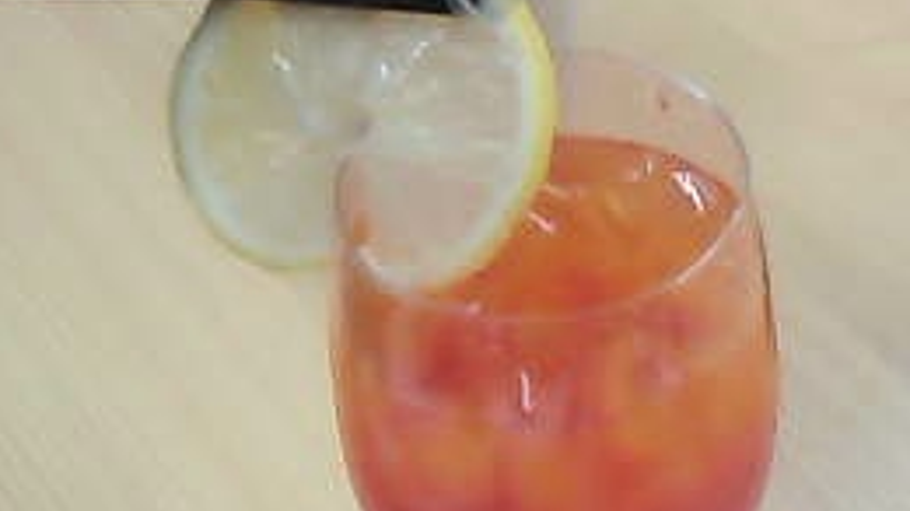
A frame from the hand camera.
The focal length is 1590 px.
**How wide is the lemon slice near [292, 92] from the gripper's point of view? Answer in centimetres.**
3.9 centimetres

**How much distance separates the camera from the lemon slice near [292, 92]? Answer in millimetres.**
244 millimetres

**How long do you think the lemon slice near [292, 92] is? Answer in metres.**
0.059 metres

